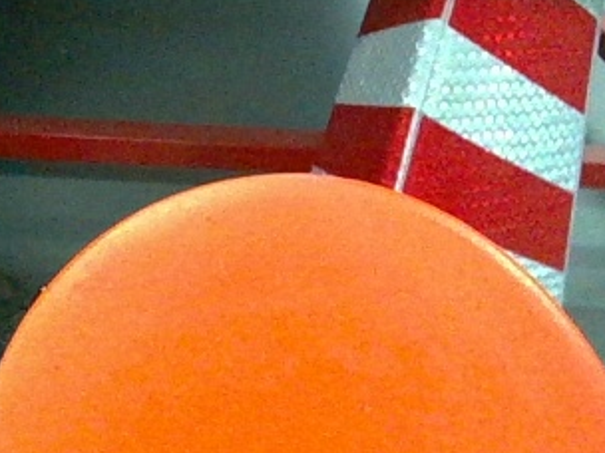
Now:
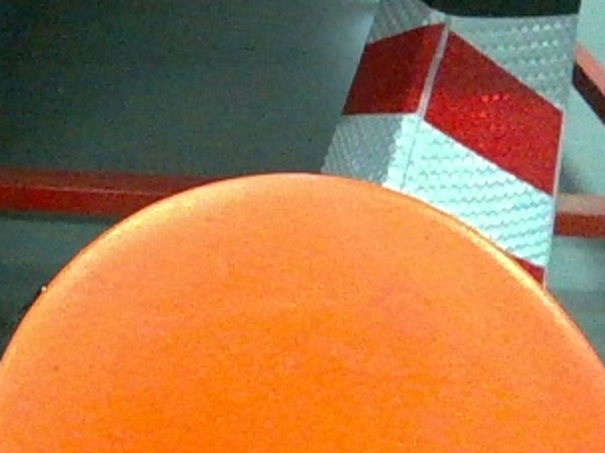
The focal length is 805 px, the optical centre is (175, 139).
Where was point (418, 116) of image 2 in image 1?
[443, 21]
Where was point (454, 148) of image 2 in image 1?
[481, 56]
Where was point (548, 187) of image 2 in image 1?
[579, 103]
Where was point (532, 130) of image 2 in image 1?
[564, 37]
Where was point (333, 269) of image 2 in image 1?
moved
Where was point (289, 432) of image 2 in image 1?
moved
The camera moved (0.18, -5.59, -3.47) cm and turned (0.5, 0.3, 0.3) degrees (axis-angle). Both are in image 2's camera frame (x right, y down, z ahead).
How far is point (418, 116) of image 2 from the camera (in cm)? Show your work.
In image 1: (443, 21)
Lens distortion: small
Without the rotation = (443, 21) rotated by (-0.5, -0.3, -0.3) degrees = (437, 27)
Parallax in y = 27 - 116 = -89 px
Pixels from centre = 27 - 139 = -112 px
Depth = (focal length × move down - pixels from centre × move ahead) / parallax = (805 × (-5.59) - (-112) × (-3.47)) / (-89) = (-4499.95 - 388.64) / (-89) = -4888.59 / (-89) = 54.9 cm
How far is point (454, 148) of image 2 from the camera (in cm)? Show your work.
In image 1: (481, 56)
Lens distortion: small
Without the rotation = (481, 56) rotated by (-0.5, -0.3, -0.3) degrees = (476, 62)
Parallax in y = 62 - 148 = -86 px
Pixels from centre = 62 - 139 = -77 px
Depth = (focal length × move down - pixels from centre × move ahead) / parallax = (805 × (-5.59) - (-77) × (-3.47)) / (-86) = (-4499.95 - 267.19) / (-86) = -4767.14 / (-86) = 55.4 cm
